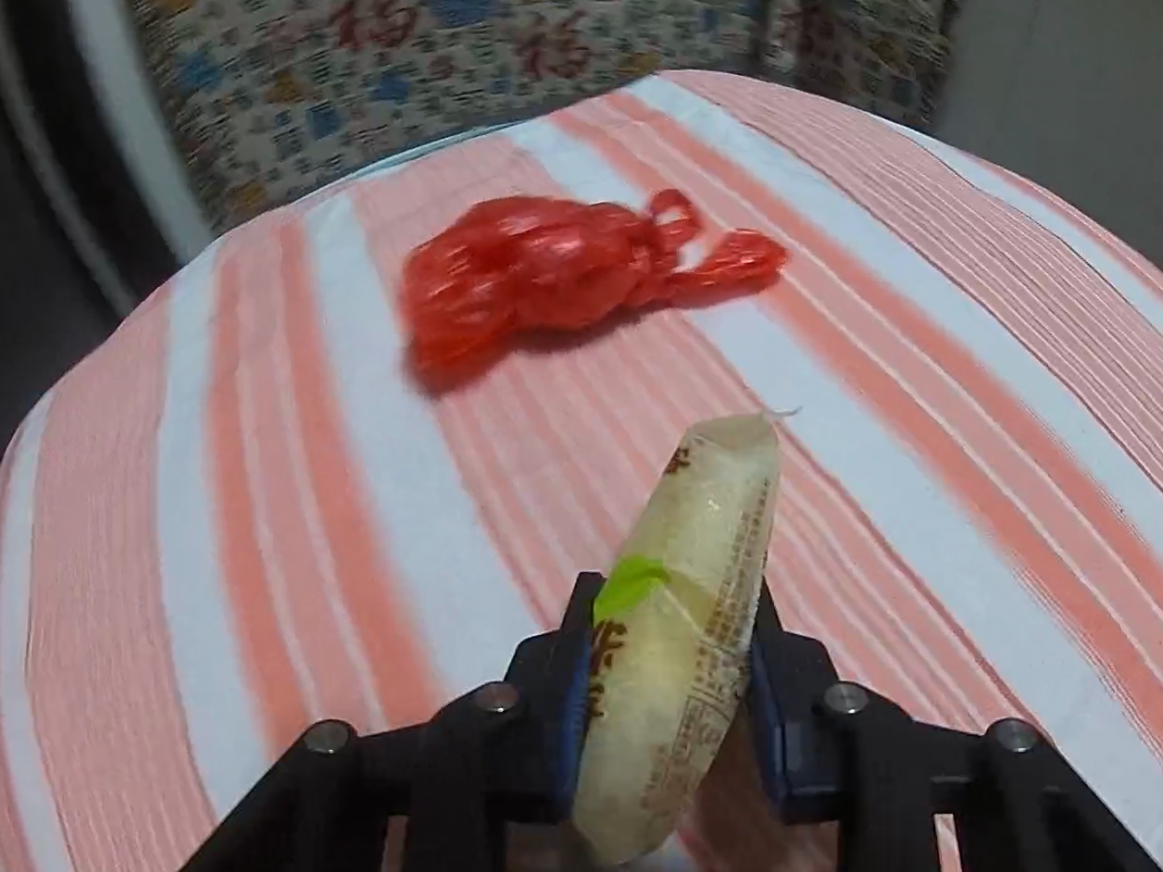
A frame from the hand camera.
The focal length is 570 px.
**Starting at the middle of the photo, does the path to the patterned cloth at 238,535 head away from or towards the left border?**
towards

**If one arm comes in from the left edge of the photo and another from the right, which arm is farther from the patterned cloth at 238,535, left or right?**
right

